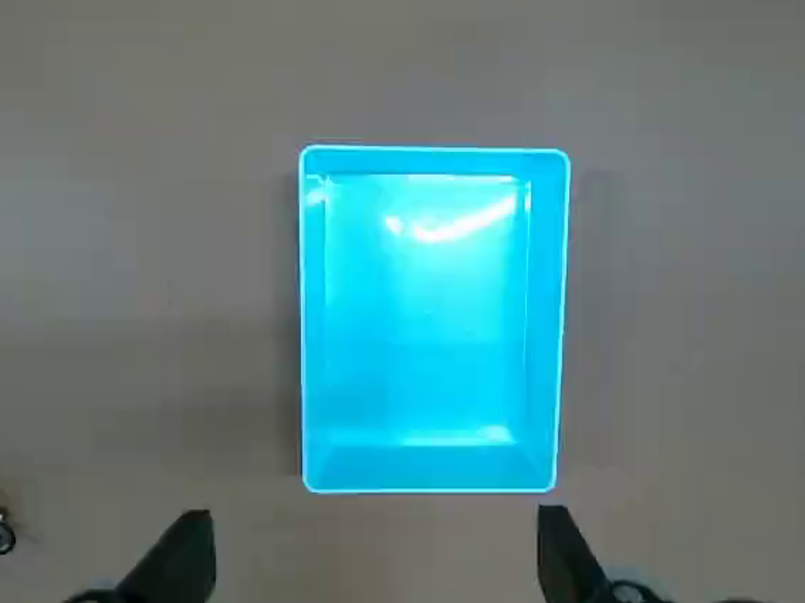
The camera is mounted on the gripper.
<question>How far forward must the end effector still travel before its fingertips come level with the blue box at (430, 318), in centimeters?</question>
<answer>44.7 cm</answer>
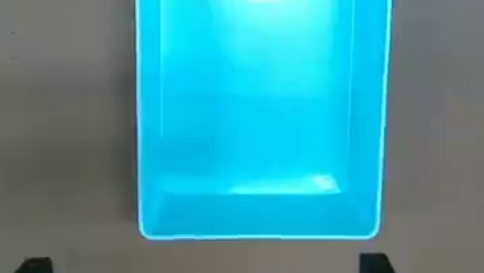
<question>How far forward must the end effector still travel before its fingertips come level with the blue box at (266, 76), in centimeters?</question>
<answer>43.9 cm</answer>
